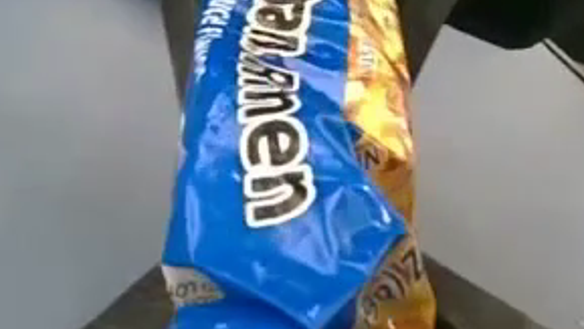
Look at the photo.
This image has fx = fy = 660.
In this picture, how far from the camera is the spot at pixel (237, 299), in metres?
0.070

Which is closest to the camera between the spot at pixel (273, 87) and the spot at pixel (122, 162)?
spot at pixel (273, 87)

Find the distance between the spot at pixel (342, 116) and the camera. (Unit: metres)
0.084

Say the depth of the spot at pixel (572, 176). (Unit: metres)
0.307

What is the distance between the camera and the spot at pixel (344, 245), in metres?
0.071

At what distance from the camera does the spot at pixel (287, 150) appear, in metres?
0.079

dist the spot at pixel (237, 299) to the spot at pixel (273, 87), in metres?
0.030

